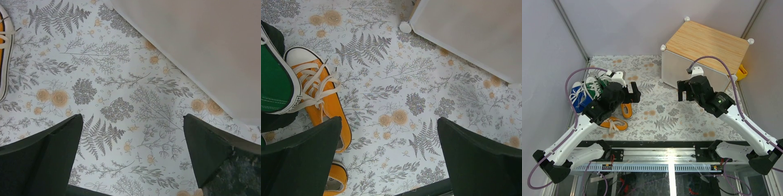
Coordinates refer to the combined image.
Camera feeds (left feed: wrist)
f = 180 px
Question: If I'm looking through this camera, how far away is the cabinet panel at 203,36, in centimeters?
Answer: 23.8 cm

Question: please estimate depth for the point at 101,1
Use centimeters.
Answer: 43.1 cm

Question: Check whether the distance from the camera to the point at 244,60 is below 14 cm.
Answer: no

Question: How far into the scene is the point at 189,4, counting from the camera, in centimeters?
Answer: 21.4 cm

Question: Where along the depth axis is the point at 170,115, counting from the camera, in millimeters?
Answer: 395 mm

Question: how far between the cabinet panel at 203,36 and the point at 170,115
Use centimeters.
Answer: 20.1 cm

